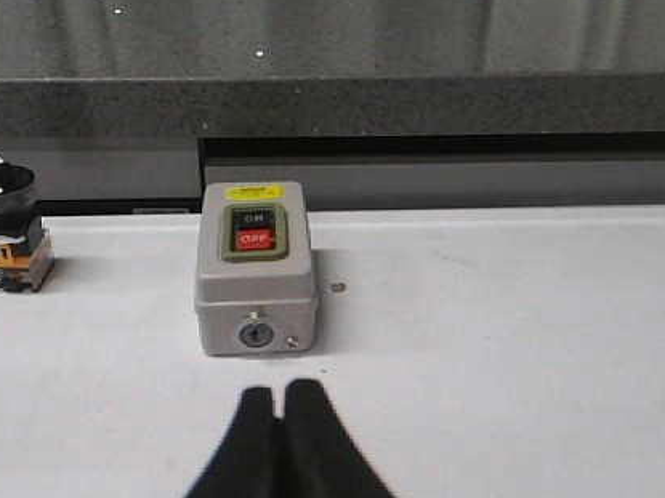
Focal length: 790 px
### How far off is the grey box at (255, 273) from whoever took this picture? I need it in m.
Along the camera's viewing axis, the grey box at (255, 273) is 0.370 m out.

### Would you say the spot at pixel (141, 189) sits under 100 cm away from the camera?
yes

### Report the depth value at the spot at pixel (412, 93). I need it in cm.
The spot at pixel (412, 93) appears at a camera distance of 47.8 cm.

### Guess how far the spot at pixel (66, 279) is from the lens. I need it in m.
The spot at pixel (66, 279) sits 0.448 m from the camera.

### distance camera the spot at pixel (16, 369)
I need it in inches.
Along the camera's viewing axis, the spot at pixel (16, 369) is 15.0 in out.

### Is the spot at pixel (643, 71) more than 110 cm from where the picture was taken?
no

